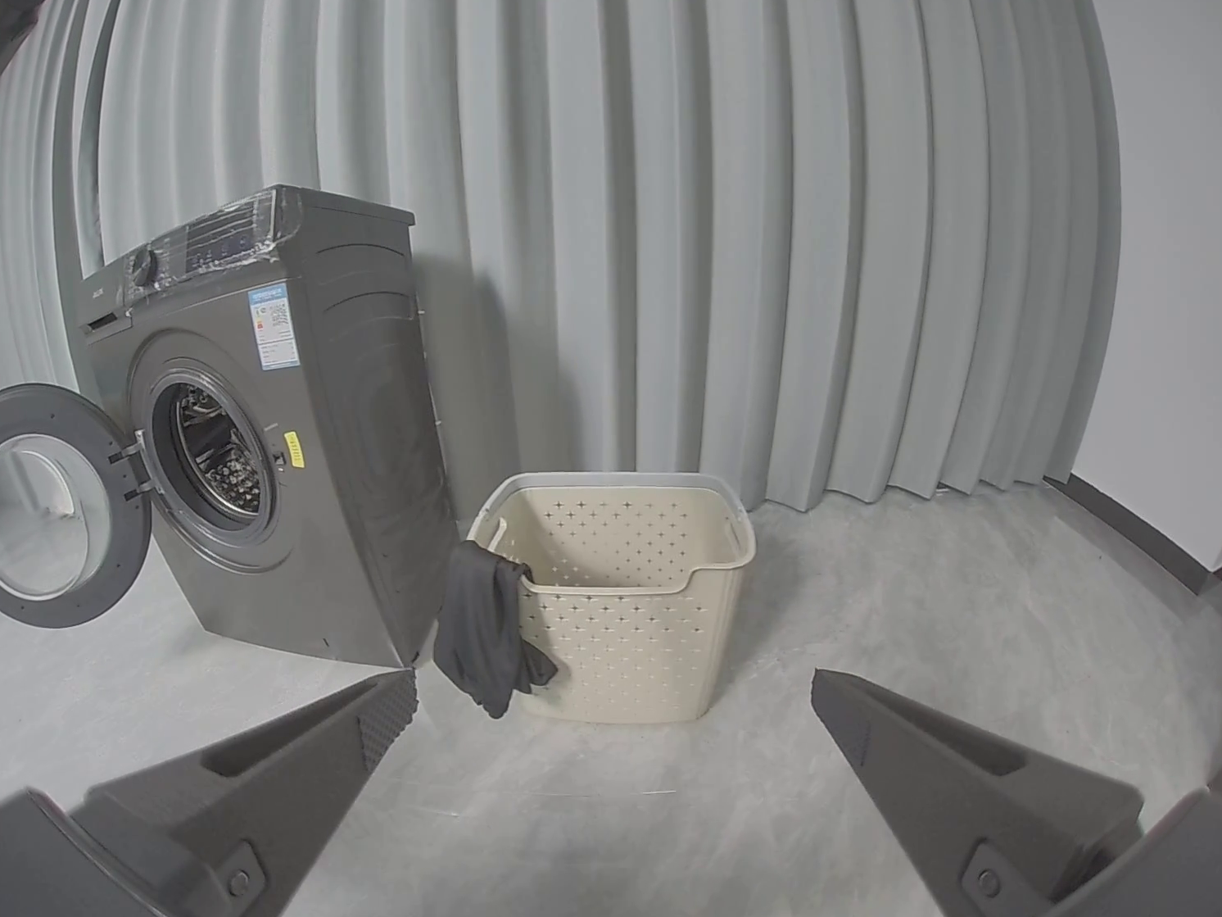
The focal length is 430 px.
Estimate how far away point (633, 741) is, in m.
0.62
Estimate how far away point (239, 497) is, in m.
0.80
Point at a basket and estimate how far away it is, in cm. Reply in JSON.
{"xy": [629, 592], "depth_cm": 51.9}
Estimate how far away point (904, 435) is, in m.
1.18
